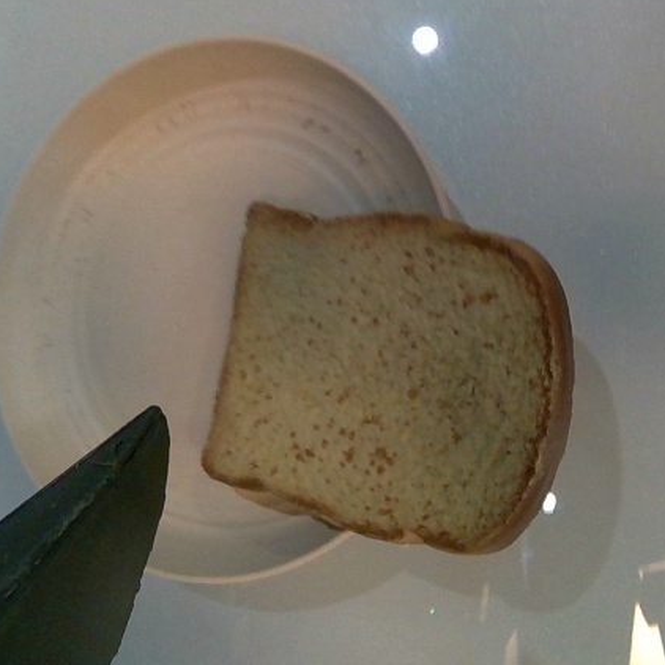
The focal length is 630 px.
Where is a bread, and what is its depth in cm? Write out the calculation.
Pixel: (393, 397)
Edge pixels: (368, 535), (428, 215)
Apparent span = √((428 − 368)² + (535 − 215)²) = 326 px
Real span ≈ 10.5 cm
Distance = focal length × real span ÷ apparent span = 630 × 10.5 ÷ 326 = 20.3 cm
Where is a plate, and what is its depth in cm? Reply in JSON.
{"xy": [118, 246], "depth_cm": 29.1}
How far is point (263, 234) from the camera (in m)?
0.24
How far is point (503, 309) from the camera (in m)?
0.19
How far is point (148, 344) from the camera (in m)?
0.28
